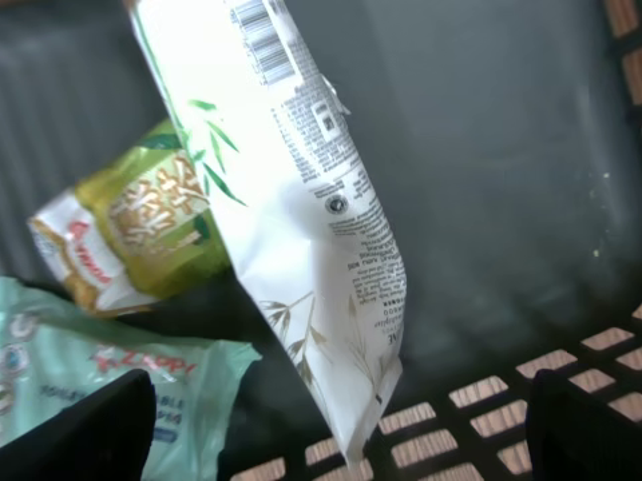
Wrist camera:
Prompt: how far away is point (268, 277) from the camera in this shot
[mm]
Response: 174 millimeters.

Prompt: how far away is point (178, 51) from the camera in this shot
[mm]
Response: 144 millimeters.

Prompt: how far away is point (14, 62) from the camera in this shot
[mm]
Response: 206 millimeters.

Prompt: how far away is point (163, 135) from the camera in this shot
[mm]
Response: 179 millimeters.

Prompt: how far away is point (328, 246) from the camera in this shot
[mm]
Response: 166 millimeters.

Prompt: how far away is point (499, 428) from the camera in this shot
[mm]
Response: 174 millimeters.

